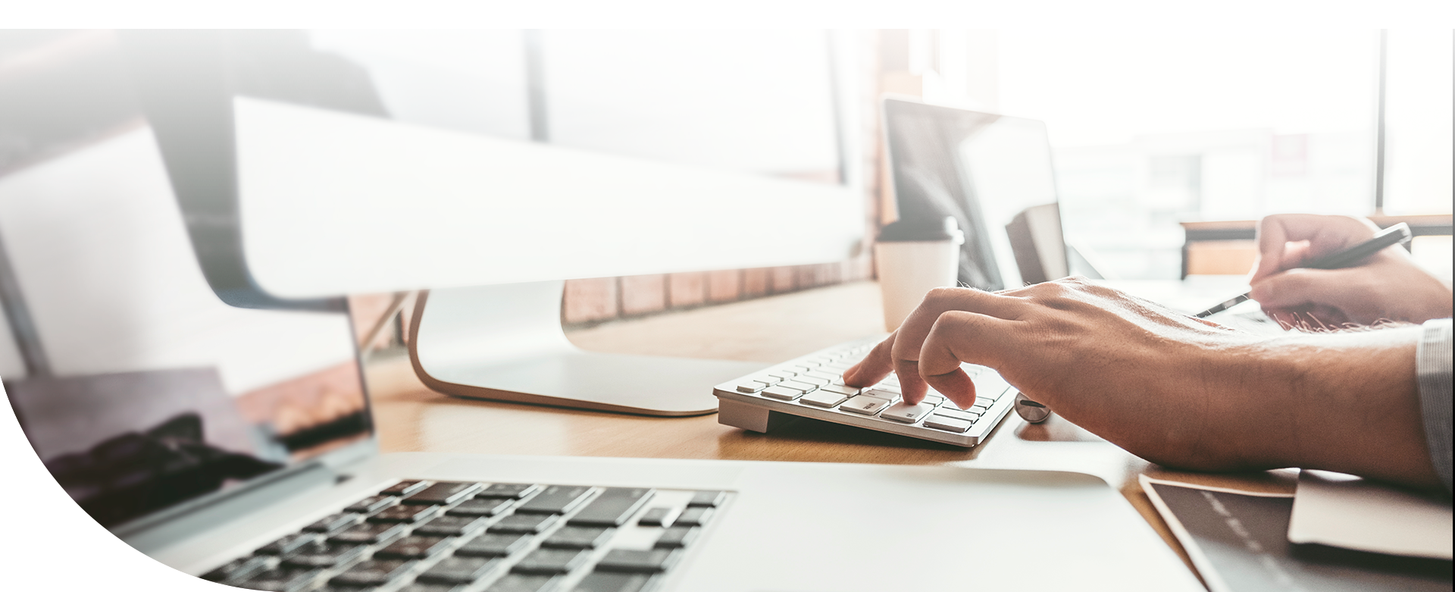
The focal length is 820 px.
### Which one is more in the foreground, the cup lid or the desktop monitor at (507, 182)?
The desktop monitor, it seems.

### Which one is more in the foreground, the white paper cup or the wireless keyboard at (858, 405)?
The wireless keyboard, it seems.

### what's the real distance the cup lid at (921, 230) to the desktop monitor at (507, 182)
It's about 468 millimetres.

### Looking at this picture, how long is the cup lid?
About 83 millimetres, I think.

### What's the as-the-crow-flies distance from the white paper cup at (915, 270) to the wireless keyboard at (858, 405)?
About 361 millimetres, straight-line.

